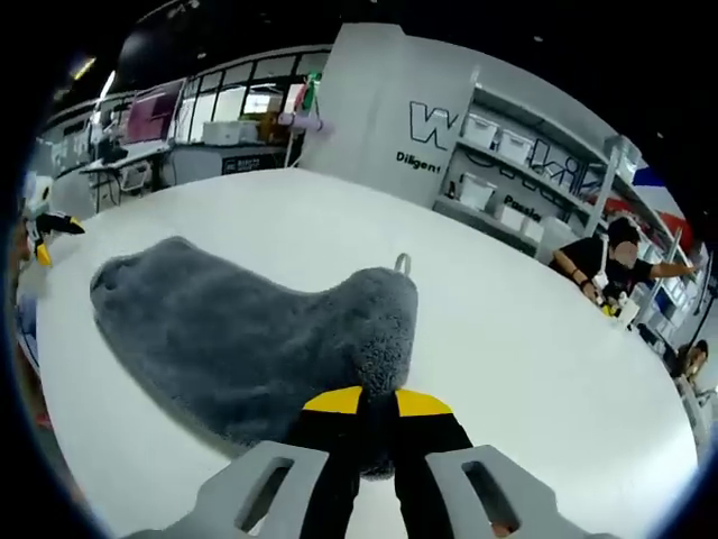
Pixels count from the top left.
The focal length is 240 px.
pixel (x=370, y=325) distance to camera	13.4 cm
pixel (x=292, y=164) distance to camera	243.6 cm
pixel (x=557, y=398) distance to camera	22.9 cm
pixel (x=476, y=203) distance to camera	198.1 cm
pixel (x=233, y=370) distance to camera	13.3 cm
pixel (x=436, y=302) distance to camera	35.8 cm
